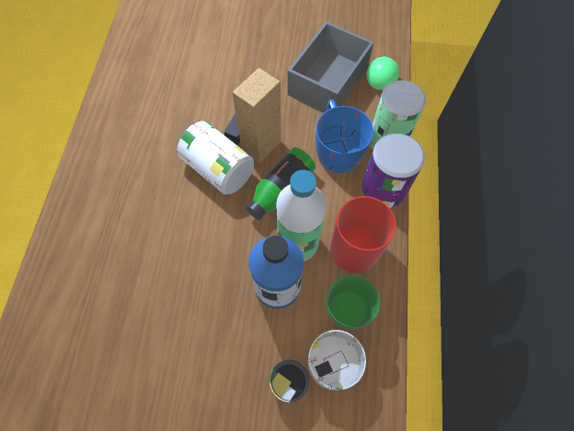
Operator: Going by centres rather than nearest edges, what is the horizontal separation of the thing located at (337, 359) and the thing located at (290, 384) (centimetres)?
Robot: 7 cm
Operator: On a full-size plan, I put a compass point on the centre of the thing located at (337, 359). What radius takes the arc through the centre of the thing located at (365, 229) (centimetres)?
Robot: 17 cm
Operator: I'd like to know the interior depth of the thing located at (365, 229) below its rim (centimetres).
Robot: 10 cm
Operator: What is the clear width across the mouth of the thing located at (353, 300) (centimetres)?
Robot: 7 cm
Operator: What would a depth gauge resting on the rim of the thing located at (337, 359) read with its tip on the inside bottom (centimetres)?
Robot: 4 cm
